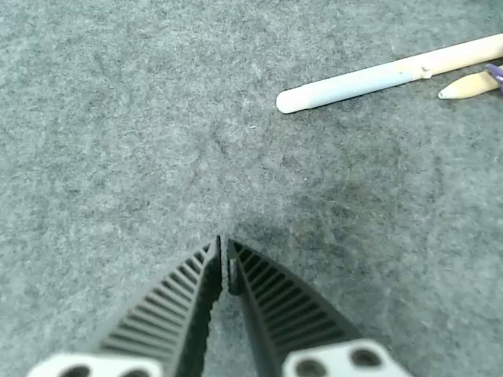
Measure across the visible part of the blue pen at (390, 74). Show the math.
Actual span ≈ 1.2 cm
Opposite edges: (387, 63), (393, 86)
Span in the image = √((393 - 387)² + (86 - 63)²) = 24 px
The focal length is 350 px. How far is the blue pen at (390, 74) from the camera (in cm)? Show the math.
Distance = focal length · actual span / span in the image = 350 · 1.2 / 24 = 17.5 cm
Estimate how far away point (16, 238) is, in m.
0.159
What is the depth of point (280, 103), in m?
0.182
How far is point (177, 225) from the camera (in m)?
0.162
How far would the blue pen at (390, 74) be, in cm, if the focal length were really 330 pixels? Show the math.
Distance = focal length · actual span / span in the image = 330 · 1.2 / 24 = 16.5 cm
